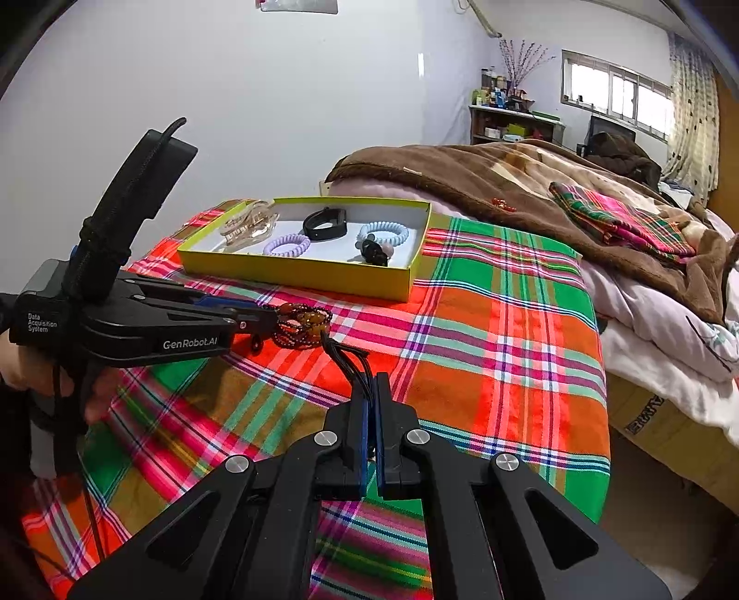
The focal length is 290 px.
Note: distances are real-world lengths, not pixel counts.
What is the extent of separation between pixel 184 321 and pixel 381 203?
283mm

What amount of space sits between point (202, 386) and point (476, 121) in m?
2.52

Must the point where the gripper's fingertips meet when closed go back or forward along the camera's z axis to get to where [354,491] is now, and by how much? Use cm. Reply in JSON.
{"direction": "back", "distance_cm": 6.3}

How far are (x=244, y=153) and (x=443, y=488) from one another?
3.880ft

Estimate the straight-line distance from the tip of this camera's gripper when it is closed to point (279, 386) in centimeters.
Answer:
7.8

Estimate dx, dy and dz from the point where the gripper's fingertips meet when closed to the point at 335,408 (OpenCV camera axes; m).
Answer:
(-0.013, -0.001, -0.031)

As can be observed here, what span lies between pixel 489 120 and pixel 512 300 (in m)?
2.39

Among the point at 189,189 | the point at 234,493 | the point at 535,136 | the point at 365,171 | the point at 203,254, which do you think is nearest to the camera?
the point at 234,493

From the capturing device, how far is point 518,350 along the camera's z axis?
184 mm

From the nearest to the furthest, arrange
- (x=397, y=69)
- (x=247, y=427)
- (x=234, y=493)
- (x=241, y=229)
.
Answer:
(x=234, y=493)
(x=247, y=427)
(x=241, y=229)
(x=397, y=69)

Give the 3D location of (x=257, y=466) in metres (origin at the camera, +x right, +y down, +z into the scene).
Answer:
(-0.032, 0.045, 0.069)

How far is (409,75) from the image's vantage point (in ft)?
4.05

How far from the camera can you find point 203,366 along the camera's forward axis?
0.19 m

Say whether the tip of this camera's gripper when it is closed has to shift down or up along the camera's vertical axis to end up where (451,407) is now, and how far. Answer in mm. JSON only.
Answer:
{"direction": "down", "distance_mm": 21}

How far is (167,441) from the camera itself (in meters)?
0.14

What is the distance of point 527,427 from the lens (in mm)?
138

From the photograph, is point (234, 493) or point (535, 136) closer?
point (234, 493)

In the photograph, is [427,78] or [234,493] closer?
[234,493]

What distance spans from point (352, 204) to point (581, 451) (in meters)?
0.35

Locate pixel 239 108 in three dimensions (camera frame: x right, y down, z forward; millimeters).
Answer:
(-480, -761, 792)

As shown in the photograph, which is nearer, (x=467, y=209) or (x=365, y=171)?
(x=467, y=209)

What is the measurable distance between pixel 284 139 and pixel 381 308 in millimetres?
1107

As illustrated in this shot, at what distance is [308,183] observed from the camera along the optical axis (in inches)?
47.02

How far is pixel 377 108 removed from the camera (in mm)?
1230

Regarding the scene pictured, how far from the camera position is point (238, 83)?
72.4 cm

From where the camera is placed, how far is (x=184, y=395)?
169 millimetres

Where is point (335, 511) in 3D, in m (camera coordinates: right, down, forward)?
(-0.016, 0.101, 0.116)
